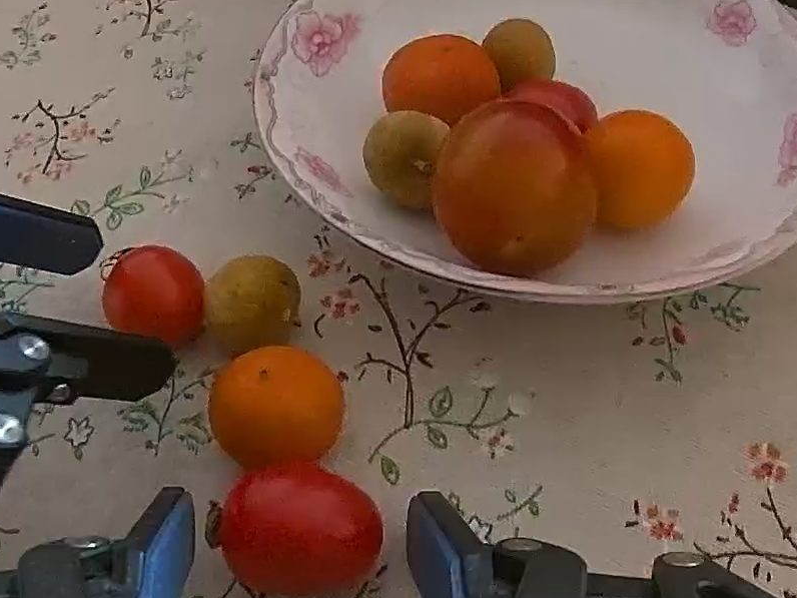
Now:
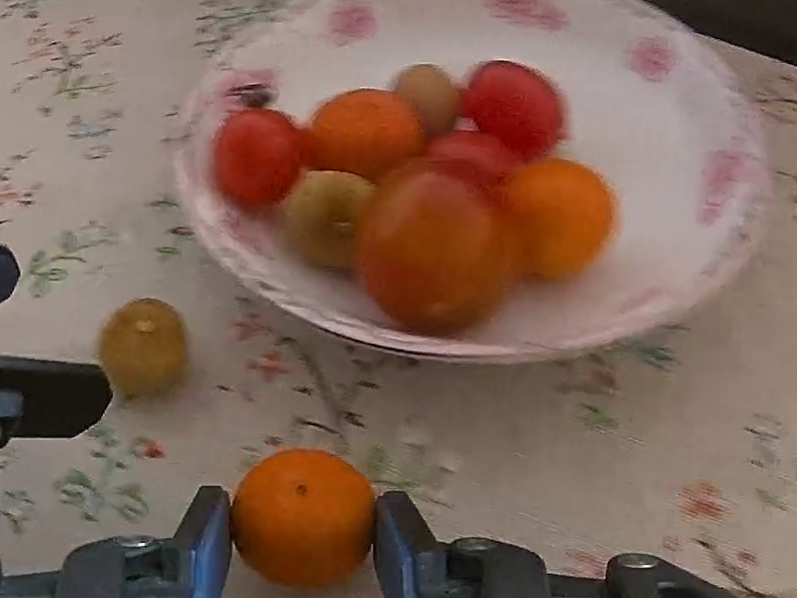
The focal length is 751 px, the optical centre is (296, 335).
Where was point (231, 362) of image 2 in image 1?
[304, 298]
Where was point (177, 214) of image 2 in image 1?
[258, 154]
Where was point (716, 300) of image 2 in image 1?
[789, 263]
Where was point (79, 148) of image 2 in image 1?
[160, 88]
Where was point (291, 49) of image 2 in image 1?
out of view
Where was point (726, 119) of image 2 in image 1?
out of view
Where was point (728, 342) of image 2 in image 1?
out of view
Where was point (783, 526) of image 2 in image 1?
out of view
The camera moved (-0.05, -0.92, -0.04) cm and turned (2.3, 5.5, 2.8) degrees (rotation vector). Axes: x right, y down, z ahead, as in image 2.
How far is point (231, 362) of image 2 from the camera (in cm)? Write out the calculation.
In image 1: (304, 298)
Lens distortion: small
With the camera's turn undone = (304, 298) rotated by (-2.3, -5.5, -2.8) degrees = (231, 330)
Parallax in y = 330 - 362 = -32 px
Pixels from centre = 330 - 335 = -5 px
Depth = (focal length × move down - pixels from centre × move ahead) / parallax = (751 × (-0.92) - (-5) × (-0.04)) / (-32) = (-690.92 - 0.2) / (-32) = -691.12 / (-32) = 21.6 cm
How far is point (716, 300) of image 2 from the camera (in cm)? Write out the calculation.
In image 1: (789, 263)
Lens distortion: too large to triangulate
Depth by eye ≈ 19.6 cm
